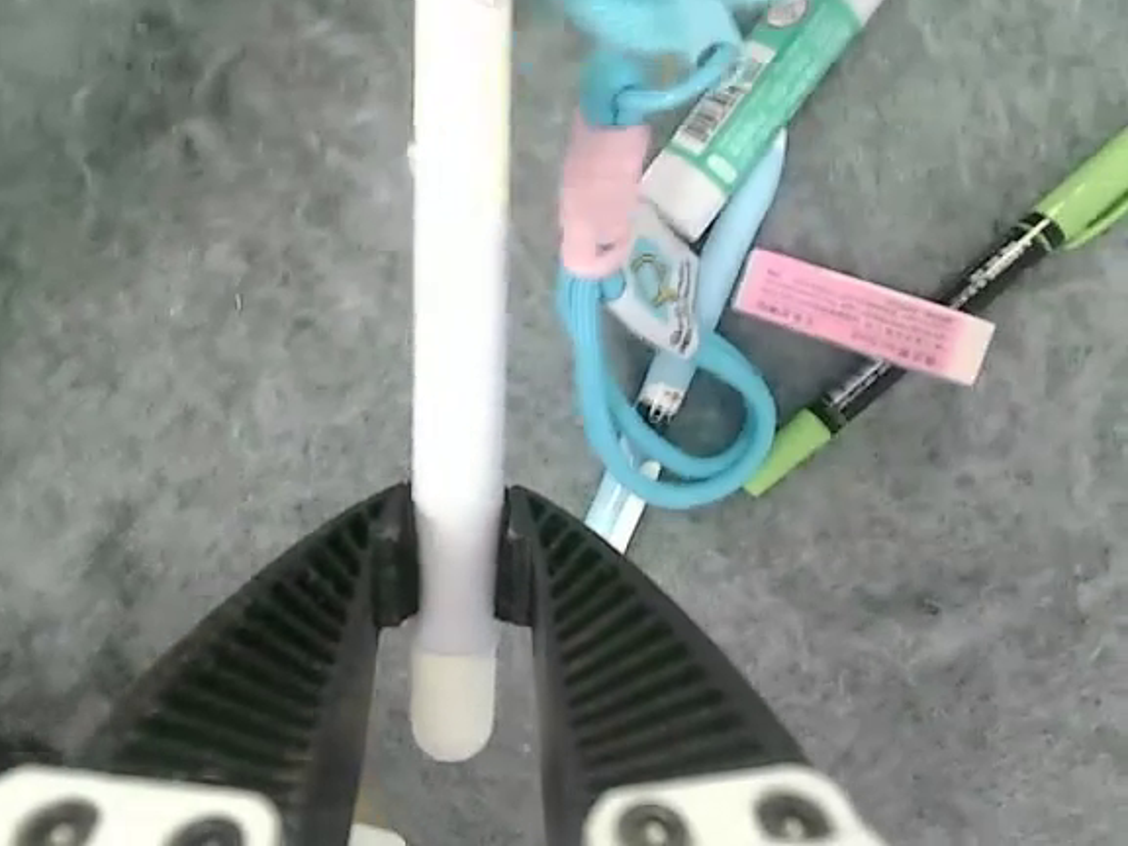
Operator: What's the overall length of the flat pink rectangular eraser in inches? A rough figure will do. Digits only.
Robot: 2
Operator: Which has the larger depth value, the slim white plastic pen or the thin green-and-black marker?
Robot: thin green-and-black marker
